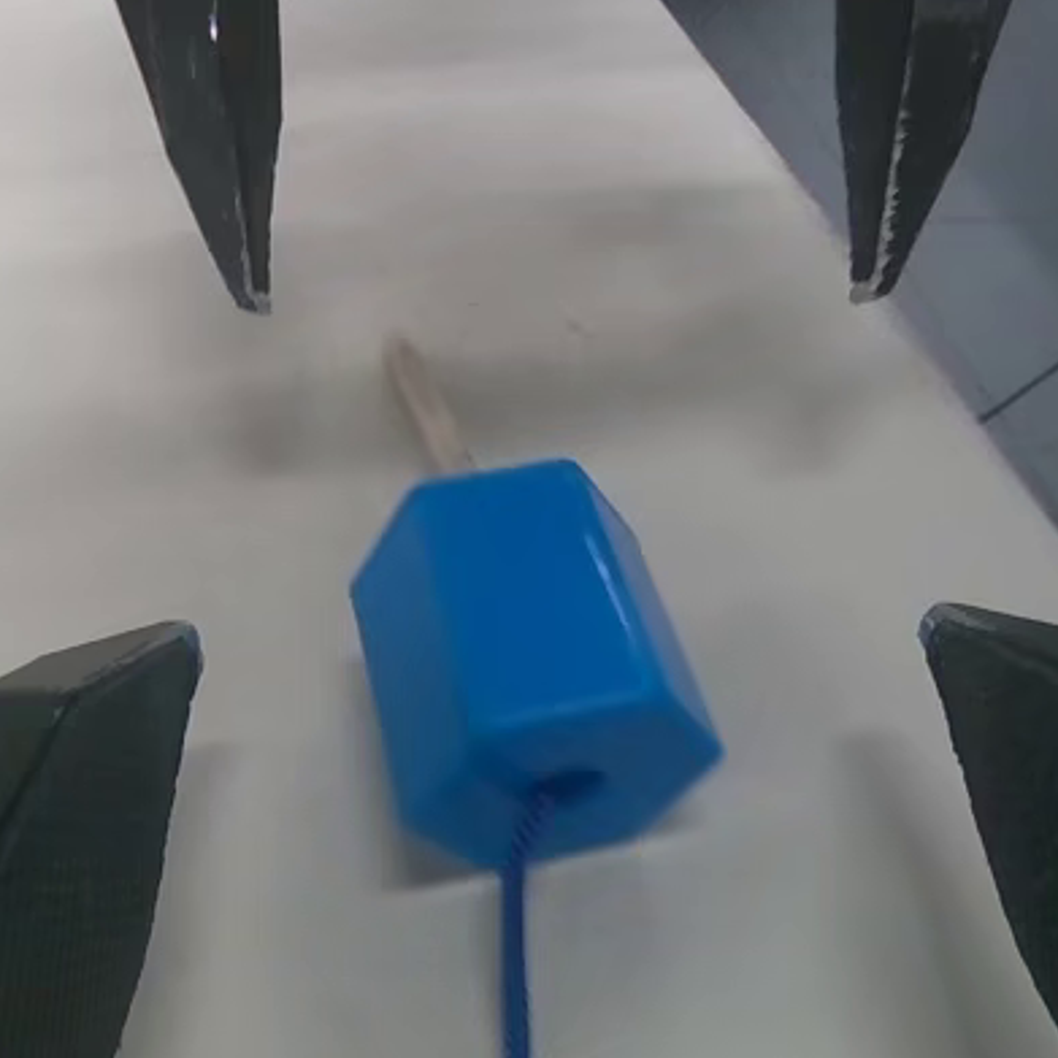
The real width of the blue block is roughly 3 centimeters.
